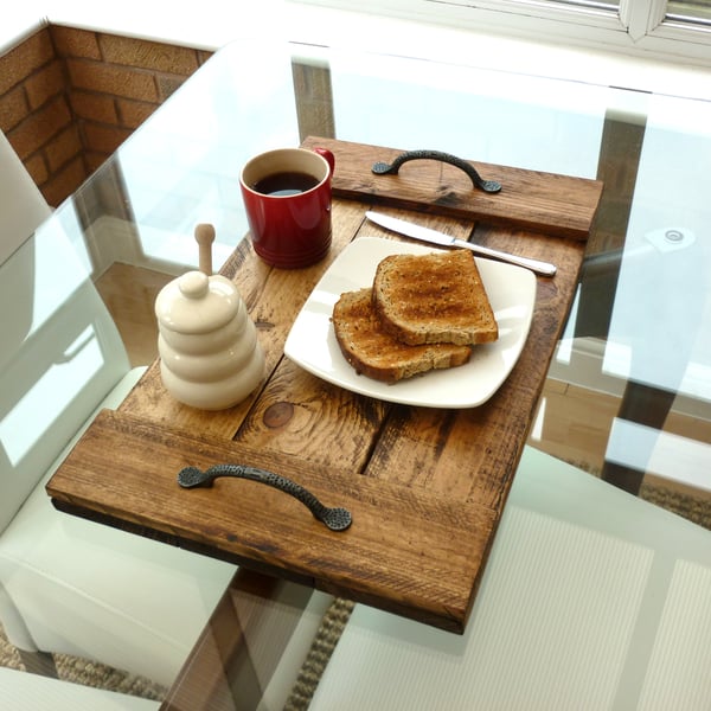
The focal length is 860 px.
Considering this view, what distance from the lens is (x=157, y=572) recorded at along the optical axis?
91 cm

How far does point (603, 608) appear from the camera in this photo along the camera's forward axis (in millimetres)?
970

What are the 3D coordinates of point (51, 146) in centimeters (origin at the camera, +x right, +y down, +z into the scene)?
(-77, -53, 220)

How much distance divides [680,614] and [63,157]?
1.89 m

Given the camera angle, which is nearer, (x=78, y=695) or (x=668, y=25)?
(x=78, y=695)

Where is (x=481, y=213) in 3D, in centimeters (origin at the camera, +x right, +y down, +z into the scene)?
(16, -18, 112)

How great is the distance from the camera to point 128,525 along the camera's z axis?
2.74ft

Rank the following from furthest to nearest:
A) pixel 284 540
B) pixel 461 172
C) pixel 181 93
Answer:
1. pixel 181 93
2. pixel 461 172
3. pixel 284 540

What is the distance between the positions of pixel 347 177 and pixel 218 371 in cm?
44

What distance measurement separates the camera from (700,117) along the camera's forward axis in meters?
1.36

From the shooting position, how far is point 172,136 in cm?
142

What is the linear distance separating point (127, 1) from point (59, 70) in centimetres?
25

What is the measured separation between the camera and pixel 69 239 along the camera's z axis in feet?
4.01

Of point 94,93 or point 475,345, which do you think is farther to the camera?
point 94,93

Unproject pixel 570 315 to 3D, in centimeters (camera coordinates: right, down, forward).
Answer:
(27, -5, 109)

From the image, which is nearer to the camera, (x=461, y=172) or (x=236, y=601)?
(x=236, y=601)

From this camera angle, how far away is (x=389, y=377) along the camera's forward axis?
89 cm

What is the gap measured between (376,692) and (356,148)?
0.74m

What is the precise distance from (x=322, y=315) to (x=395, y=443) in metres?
0.19

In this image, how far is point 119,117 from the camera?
7.20 feet

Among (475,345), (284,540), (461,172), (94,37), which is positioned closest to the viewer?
(284,540)

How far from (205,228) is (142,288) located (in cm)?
35

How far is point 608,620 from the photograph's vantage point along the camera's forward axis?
3.15ft
